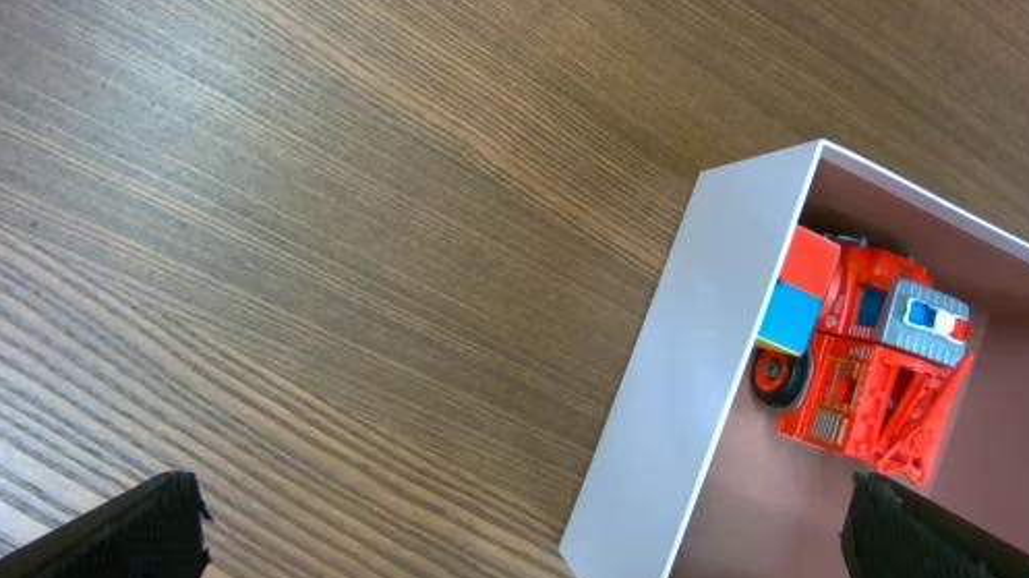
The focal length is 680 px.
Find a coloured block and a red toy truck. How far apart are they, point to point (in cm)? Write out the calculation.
Coloured block: pixel (812, 253), depth ≈ 27.9 cm
Red toy truck: pixel (864, 394), depth ≈ 27.6 cm
Gap across the image ≈ 6.2 cm
Depth gap = 27.9 - 27.6 = 0.3 cm
Total distance = √(gap across the image² + depth gap²) = √(6.2² + 0.3²) = 6.2 cm
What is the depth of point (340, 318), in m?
0.286
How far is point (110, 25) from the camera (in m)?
0.267
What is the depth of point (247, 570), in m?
0.280
